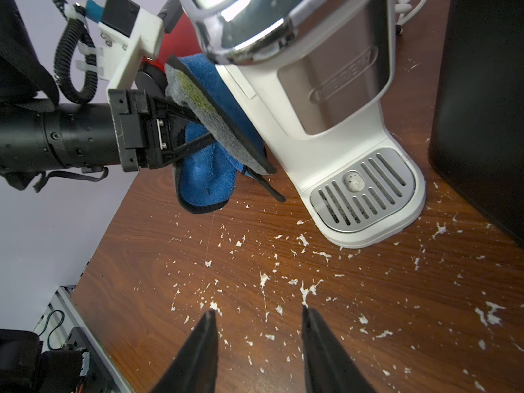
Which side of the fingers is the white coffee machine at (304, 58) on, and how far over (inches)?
1.1 in to the right
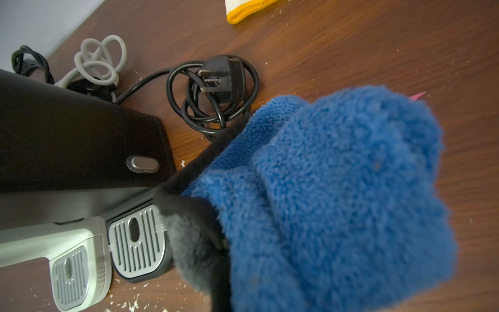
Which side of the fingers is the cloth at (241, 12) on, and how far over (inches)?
0.8 in to the left
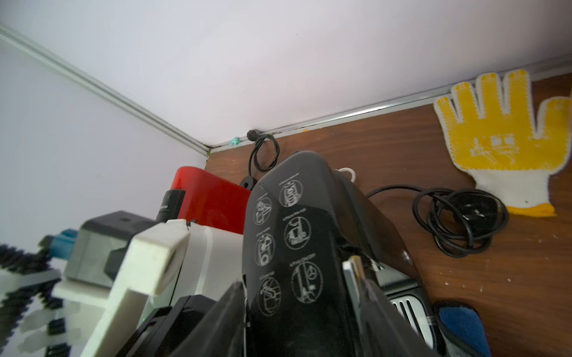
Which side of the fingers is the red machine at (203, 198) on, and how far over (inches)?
7.7 in to the left
